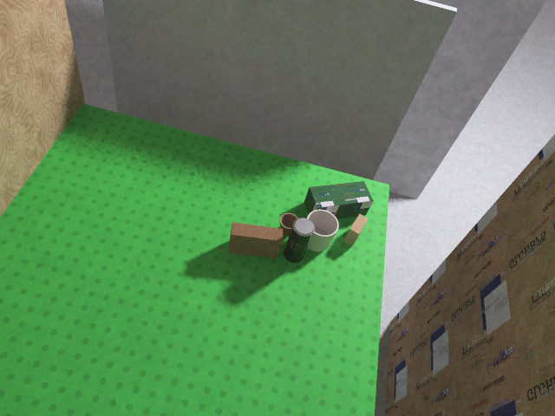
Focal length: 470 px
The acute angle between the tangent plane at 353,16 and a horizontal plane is 90 degrees.
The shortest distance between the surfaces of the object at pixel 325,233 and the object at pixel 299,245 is 16 mm.
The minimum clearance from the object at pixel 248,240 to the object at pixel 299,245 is 17 mm.
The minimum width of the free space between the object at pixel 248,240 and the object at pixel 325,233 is 68 mm.
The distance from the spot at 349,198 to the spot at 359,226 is 87 mm.
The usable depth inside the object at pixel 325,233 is 71 mm.
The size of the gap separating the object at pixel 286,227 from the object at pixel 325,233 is 15 mm.
